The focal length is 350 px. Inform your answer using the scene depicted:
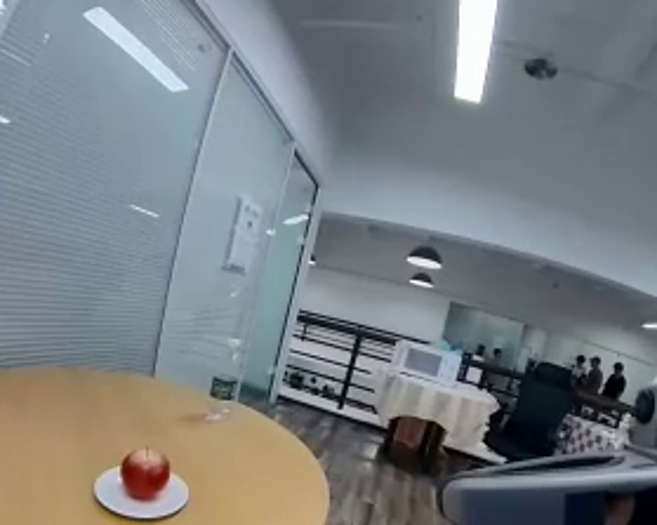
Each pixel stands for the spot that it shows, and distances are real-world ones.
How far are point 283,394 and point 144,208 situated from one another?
9.774 feet

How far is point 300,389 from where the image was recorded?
158.34 inches

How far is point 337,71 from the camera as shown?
12.036 feet

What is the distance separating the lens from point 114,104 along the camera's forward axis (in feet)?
3.96

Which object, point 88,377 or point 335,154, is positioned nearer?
point 88,377

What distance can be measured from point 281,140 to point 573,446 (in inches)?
135.76

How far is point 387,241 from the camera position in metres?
5.34

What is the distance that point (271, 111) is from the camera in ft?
8.19

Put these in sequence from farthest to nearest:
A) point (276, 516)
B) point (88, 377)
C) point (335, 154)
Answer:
point (335, 154) → point (88, 377) → point (276, 516)

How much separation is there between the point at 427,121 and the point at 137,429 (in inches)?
160.11

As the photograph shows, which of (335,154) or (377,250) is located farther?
(377,250)

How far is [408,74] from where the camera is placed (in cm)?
360.6

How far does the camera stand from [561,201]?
352.7 centimetres

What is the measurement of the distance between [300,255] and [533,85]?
281.0 cm

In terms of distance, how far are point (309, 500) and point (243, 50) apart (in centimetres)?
222.9

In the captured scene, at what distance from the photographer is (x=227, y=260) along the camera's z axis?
2.23 metres

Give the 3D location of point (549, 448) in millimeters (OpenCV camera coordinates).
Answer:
(1888, 1397, 2450)

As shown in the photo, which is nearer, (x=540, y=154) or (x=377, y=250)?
(x=540, y=154)

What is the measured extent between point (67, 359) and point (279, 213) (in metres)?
2.07

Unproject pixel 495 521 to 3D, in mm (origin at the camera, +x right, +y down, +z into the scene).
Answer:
(78, 107, 122)

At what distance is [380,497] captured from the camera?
6.382 ft

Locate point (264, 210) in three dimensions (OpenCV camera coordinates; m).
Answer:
(-0.459, -0.390, 2.662)

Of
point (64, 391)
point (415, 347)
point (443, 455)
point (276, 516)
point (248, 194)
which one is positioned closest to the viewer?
point (276, 516)
